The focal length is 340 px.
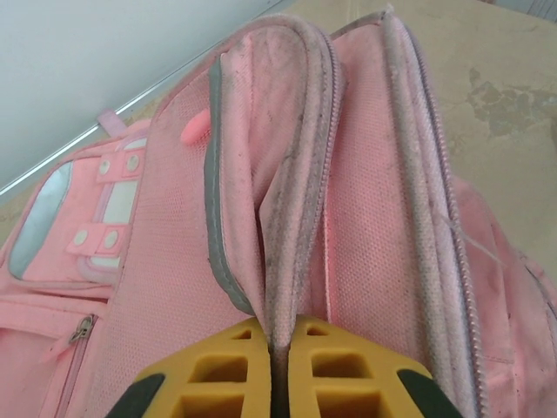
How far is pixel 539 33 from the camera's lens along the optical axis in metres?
0.459

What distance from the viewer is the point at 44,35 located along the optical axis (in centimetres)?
41.5

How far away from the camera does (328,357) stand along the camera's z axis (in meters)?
0.072

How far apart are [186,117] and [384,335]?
0.141 meters

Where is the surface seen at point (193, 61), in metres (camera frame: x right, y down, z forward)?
(-0.129, -0.231, 0.537)

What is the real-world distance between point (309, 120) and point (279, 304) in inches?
1.90

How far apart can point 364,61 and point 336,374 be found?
3.45 inches

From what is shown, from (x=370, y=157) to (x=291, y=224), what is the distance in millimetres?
30

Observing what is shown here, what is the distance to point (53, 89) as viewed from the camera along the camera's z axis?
1.498ft

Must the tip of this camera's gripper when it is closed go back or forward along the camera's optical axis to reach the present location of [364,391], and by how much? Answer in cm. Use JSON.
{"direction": "back", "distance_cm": 3.5}

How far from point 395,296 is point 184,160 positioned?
12.0 cm

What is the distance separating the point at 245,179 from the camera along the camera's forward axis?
0.104 m

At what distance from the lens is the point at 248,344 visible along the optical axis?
74mm

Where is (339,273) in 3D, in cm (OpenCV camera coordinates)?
(1.7, 1.8, 8.9)

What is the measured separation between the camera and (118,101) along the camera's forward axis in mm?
535

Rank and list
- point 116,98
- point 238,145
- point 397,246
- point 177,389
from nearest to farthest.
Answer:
1. point 177,389
2. point 397,246
3. point 238,145
4. point 116,98

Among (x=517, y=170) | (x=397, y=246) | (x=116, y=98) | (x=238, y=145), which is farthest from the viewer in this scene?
(x=116, y=98)

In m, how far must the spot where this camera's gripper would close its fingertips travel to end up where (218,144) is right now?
0.061

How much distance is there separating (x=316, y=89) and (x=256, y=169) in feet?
0.099

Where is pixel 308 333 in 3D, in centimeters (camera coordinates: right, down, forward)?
(0.8, 3.0, 8.1)

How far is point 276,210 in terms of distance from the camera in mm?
90

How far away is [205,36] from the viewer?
22.99 inches

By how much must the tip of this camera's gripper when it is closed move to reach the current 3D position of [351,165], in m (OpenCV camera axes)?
(0.021, -0.046, 0.002)

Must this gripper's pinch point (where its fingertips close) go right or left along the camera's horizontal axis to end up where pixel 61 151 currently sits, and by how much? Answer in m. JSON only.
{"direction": "left", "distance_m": 0.297}

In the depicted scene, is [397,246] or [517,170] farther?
[517,170]

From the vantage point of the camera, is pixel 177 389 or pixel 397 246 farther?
pixel 397 246

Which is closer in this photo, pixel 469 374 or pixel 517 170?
pixel 469 374
